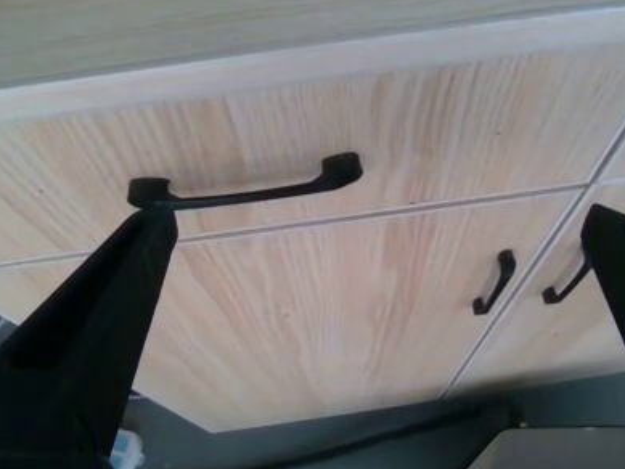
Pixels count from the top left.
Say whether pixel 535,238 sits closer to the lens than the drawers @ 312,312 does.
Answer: Yep
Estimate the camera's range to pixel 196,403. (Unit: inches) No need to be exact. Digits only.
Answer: 30
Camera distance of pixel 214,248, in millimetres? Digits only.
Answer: 374
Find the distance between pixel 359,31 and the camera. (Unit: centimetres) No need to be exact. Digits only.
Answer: 23
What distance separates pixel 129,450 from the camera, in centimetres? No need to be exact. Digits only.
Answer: 100
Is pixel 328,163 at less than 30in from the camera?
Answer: Yep
